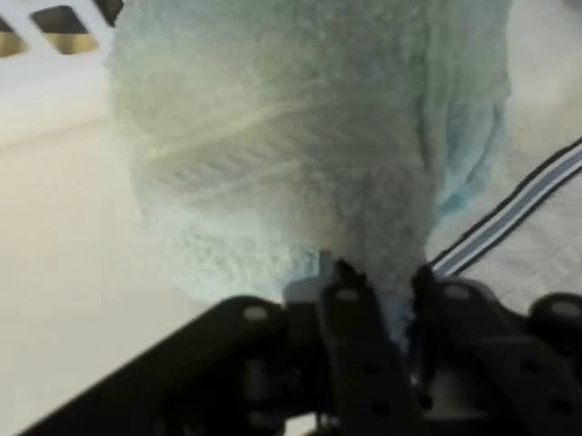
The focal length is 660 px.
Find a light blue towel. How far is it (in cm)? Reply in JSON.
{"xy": [307, 60], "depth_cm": 14.7}
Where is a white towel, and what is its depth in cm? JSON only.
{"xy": [564, 218], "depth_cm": 35.7}
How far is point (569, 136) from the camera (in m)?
0.352
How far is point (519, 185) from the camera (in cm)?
35.3
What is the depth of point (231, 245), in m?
0.158
